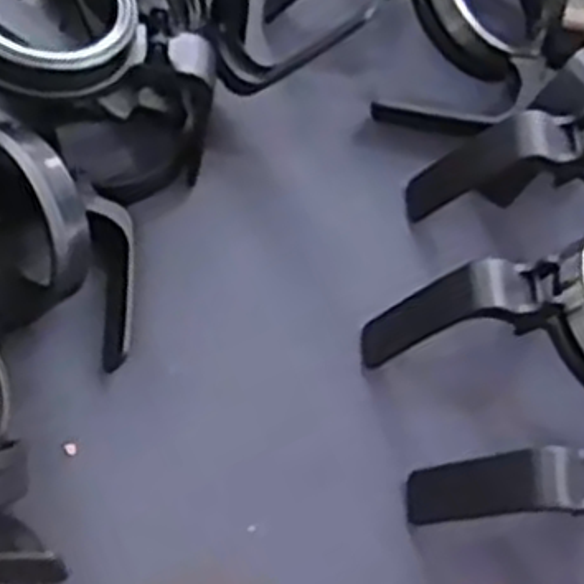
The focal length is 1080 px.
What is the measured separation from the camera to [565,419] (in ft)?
1.435

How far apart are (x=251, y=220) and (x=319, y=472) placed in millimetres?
122

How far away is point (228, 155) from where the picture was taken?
500mm

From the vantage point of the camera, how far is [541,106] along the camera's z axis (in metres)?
0.457

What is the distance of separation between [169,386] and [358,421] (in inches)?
3.15

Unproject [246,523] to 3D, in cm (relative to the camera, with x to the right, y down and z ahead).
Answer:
(-1.8, 9.1, 42.1)

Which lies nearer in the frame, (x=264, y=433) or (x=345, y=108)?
(x=264, y=433)

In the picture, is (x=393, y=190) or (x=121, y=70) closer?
(x=121, y=70)

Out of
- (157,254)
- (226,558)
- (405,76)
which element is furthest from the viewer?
(405,76)

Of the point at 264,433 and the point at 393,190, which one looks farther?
the point at 393,190

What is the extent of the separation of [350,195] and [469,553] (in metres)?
0.172

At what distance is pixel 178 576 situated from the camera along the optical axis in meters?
0.409

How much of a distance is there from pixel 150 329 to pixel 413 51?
19.0 cm

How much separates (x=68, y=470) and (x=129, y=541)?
0.038 meters

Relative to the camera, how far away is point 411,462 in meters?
0.432

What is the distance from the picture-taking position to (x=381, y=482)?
1.407ft

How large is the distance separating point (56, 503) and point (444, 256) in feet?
0.647

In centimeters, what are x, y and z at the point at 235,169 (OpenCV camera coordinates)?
(-2.6, -5.6, 49.7)

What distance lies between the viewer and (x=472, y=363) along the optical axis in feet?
1.498

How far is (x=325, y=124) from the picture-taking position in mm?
511

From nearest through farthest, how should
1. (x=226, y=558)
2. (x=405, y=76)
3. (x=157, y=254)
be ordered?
(x=226, y=558) → (x=157, y=254) → (x=405, y=76)

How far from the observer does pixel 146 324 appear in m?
0.459

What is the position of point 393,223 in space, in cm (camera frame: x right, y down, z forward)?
(4.6, -3.0, 49.0)
